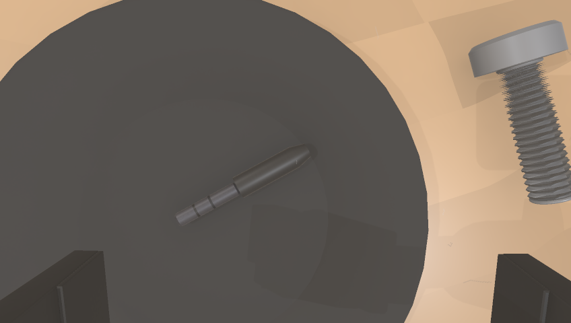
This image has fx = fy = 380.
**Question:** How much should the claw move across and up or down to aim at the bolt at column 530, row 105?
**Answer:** right 4.1 inches / up 1.8 inches

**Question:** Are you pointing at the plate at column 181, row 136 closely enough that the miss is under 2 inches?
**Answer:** no

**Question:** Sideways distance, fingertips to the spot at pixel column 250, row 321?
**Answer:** left 0.8 inches

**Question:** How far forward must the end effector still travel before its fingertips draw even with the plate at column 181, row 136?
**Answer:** about 3.0 inches

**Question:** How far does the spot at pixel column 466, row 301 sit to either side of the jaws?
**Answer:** right 3.5 inches

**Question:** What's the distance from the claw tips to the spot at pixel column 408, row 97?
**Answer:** about 4.9 inches

